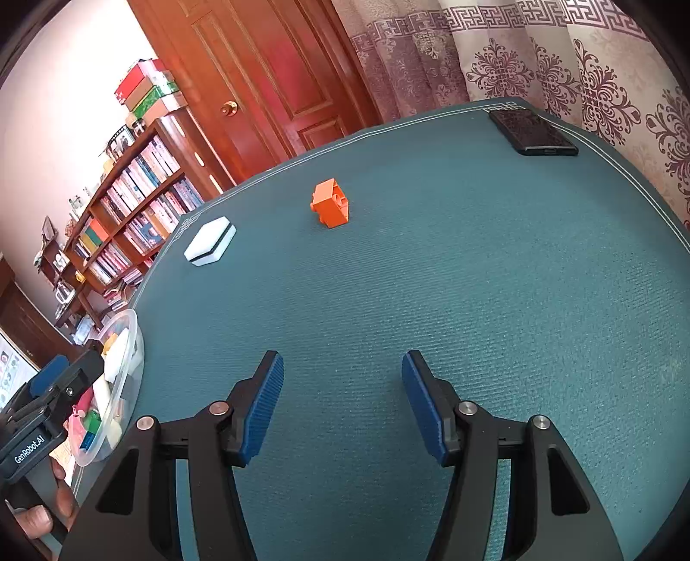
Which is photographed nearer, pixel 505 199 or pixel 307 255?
pixel 505 199

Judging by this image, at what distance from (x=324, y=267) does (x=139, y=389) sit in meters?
0.23

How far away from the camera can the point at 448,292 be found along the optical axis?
147mm

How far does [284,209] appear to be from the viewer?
30.9 cm

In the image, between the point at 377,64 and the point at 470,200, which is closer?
the point at 470,200

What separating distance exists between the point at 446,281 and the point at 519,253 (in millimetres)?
54

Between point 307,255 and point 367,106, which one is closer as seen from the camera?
point 307,255

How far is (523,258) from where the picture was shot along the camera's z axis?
0.14 m

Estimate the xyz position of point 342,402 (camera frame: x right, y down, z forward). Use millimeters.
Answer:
(1, 61, 132)

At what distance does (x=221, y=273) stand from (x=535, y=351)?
0.948ft

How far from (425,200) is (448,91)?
0.40 m

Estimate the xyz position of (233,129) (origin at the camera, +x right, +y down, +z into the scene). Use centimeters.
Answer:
(-47.2, -70.2, 95.0)

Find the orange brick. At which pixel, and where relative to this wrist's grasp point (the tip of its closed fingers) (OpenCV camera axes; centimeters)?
(330, 204), offset (-1.0, -10.7, 8.7)

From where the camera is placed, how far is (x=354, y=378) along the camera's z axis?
0.454 ft

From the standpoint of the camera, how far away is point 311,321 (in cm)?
17.8

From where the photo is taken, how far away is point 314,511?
96 mm

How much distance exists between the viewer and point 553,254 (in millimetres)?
126

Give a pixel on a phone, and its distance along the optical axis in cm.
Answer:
[533, 132], 20.6 cm

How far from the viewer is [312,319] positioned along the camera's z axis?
6.99 inches
